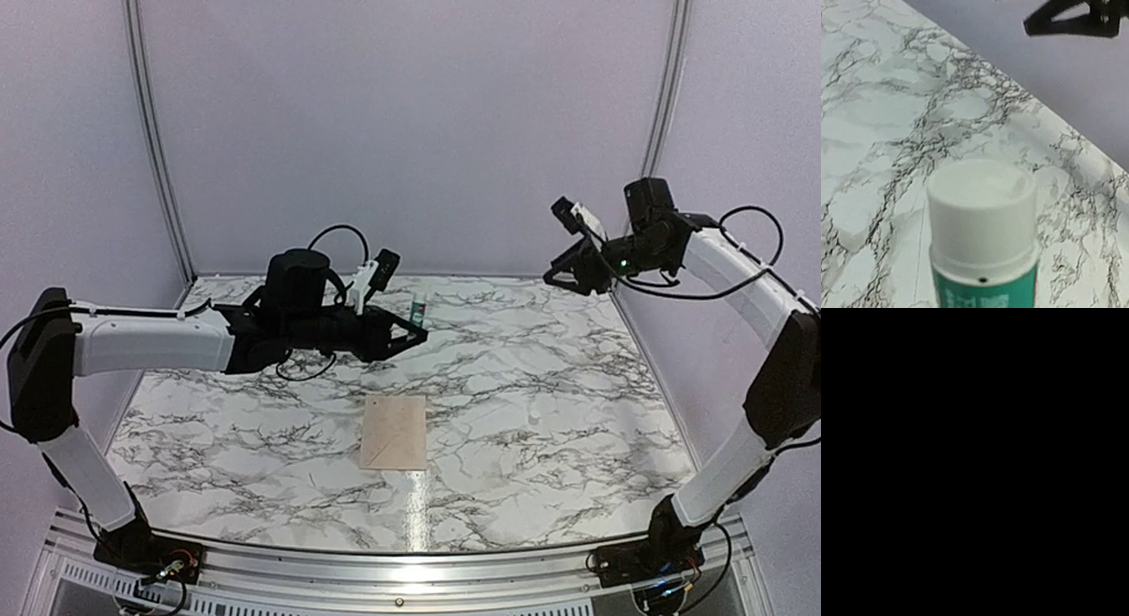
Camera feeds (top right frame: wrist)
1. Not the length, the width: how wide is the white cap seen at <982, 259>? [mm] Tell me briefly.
My estimate is 16 millimeters.
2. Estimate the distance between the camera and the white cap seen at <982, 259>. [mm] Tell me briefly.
Its depth is about 52 millimeters.
